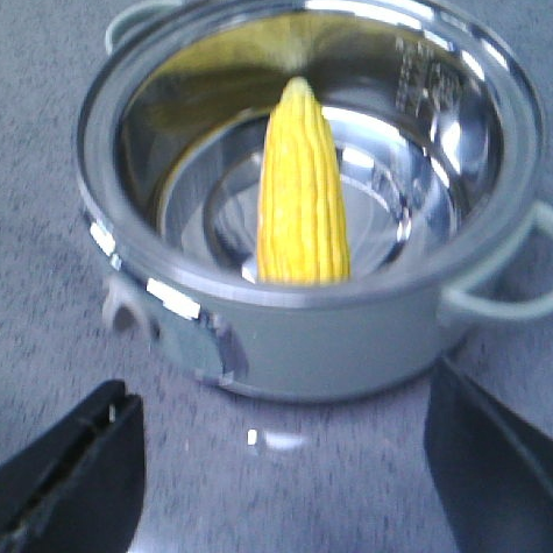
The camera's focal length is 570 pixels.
If this image were displayed normally, would the part of the pot seen at column 430, row 101 show up on the right or left half? right
If I flick the pot seen at column 430, row 101 sideways toward whichever left-or-right border of the image is farthest, does it go left or right? left
